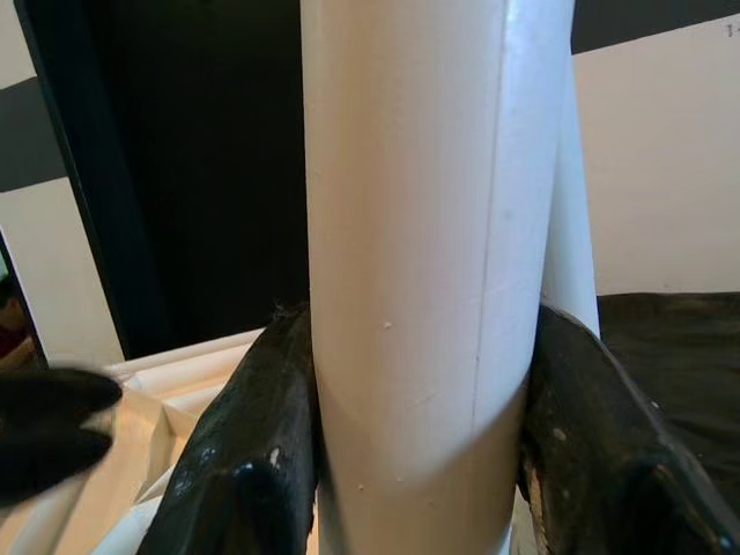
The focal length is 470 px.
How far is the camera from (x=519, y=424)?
71 mm

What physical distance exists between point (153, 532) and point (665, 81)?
0.637 meters

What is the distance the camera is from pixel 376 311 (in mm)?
62

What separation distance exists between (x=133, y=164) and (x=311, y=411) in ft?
3.016

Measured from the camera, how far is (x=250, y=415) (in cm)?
6.0

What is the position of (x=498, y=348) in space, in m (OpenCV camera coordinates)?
(0.018, 0.011, 0.064)

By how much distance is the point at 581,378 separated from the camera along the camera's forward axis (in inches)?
2.43

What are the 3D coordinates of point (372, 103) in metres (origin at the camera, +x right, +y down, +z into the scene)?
(0.000, -0.020, 0.057)

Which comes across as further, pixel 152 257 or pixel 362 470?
pixel 152 257

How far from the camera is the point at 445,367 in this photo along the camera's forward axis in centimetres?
6.2

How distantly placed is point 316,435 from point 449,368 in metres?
0.025

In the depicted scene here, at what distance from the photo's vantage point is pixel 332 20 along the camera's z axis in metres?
0.058

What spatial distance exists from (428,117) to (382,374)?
3.3 centimetres

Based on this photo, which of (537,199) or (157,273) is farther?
(157,273)

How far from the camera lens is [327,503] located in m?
0.076

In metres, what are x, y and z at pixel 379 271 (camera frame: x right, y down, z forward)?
(0.001, 0.000, 0.060)

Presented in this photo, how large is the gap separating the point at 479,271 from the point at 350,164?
0.021 metres

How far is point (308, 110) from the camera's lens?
0.065 meters

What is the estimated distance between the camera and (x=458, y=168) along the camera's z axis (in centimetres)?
5.7

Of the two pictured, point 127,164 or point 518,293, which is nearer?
point 518,293
